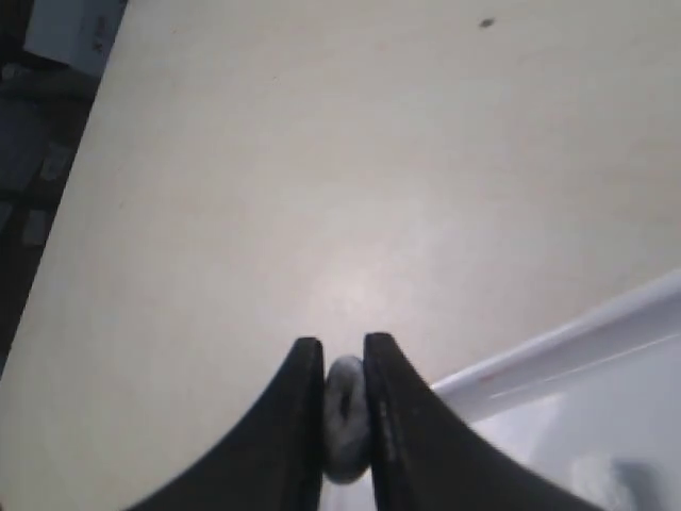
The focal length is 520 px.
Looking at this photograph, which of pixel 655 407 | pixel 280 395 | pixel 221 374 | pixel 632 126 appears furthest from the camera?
pixel 221 374

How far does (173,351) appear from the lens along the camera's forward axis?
406 mm

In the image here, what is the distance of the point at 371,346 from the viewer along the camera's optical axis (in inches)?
4.27

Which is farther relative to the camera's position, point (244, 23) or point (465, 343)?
point (244, 23)

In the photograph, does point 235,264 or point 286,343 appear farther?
point 235,264

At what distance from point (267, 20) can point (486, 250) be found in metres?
0.295

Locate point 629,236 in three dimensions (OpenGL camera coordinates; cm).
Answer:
(10.7, -0.1, -19.5)

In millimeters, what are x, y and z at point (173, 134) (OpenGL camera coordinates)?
(-160, 96, -509)

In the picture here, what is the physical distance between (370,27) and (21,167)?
4.687 feet

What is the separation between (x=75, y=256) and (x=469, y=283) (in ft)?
1.765

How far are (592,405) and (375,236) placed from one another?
134 millimetres

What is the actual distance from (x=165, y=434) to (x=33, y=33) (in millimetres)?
1225

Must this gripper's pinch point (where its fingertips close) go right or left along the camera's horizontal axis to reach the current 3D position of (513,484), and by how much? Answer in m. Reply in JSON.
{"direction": "right", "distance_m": 0.019}

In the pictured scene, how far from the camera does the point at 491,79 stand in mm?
257

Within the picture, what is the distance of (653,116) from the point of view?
7.88 inches

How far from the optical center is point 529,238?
22.2 centimetres

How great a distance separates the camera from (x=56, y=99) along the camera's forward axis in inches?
59.79

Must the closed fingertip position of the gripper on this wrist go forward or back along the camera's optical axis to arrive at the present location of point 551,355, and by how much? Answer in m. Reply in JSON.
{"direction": "forward", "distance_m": 0.080}

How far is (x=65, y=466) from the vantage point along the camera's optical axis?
1.612 feet

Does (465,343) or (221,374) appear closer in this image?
(465,343)

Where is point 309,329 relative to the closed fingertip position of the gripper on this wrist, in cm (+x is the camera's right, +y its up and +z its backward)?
(-1.9, -2.2, -18.4)

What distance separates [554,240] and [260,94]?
0.272 m

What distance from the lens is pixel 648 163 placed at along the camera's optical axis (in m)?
0.197

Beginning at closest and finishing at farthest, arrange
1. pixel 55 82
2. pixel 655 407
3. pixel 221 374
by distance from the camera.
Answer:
pixel 655 407, pixel 221 374, pixel 55 82

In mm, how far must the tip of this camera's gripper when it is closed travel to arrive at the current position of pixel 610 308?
117

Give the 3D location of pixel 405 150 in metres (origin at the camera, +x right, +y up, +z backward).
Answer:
(0.036, 0.045, -0.285)

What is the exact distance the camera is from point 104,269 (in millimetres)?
549
